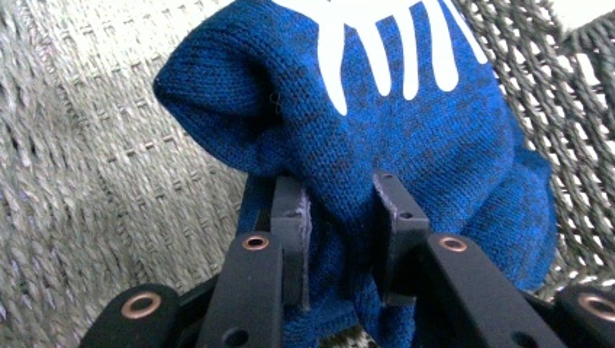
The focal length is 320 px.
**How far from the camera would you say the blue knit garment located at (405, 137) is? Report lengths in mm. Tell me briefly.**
In camera coordinates, the blue knit garment located at (405, 137) has a depth of 112 mm.

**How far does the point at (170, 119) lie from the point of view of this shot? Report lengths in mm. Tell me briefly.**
The camera is separated from the point at (170, 119) by 182 mm.

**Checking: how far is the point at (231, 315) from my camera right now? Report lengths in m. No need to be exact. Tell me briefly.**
The point at (231, 315) lies at roughly 0.05 m from the camera.

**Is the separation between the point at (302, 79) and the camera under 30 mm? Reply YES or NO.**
NO

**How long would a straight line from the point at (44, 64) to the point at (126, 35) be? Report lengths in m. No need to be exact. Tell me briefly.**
Going straight from the point at (44, 64) to the point at (126, 35) covers 0.04 m.

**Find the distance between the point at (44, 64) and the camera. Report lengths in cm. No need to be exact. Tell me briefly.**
The point at (44, 64) appears at a camera distance of 17 cm.

